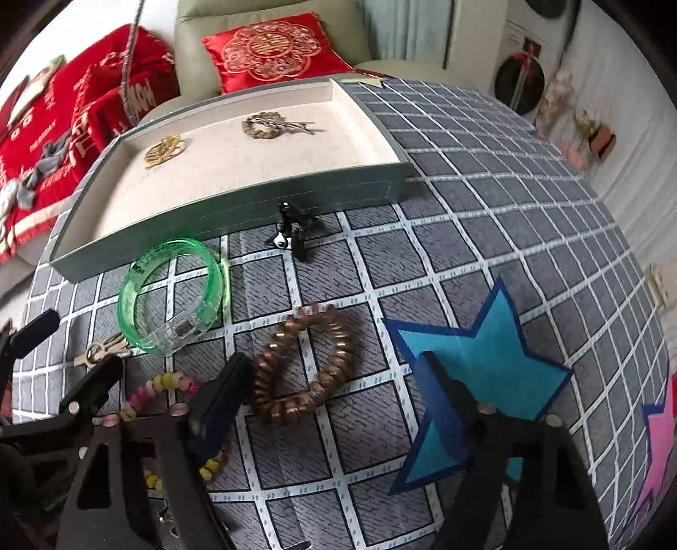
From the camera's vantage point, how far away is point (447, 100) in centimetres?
29.5

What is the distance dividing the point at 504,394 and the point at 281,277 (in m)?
0.140

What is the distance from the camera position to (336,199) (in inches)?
6.10

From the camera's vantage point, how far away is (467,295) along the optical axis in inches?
5.38

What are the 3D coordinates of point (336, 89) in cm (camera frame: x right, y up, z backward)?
(0.6, 23.0, -23.7)

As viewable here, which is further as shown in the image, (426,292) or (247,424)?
(426,292)

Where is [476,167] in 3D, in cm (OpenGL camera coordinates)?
(13.7, 11.5, -20.0)

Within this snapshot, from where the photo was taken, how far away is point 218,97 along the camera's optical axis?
0.224 m

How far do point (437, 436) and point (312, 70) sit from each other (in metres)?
0.862

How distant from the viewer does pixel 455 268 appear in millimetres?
145

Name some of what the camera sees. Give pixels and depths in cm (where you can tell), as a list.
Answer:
- brown spiral hair tie (305,364)
- blue paper star (478,360): 11.8 cm

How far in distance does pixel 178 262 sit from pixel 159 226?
0.028 meters

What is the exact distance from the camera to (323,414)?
10.9 centimetres

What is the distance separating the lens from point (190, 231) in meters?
0.145

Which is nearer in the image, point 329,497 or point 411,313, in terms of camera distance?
point 329,497

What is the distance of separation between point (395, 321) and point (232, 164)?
7.18 inches

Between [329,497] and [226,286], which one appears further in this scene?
[226,286]

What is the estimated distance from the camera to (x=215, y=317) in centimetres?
12.9
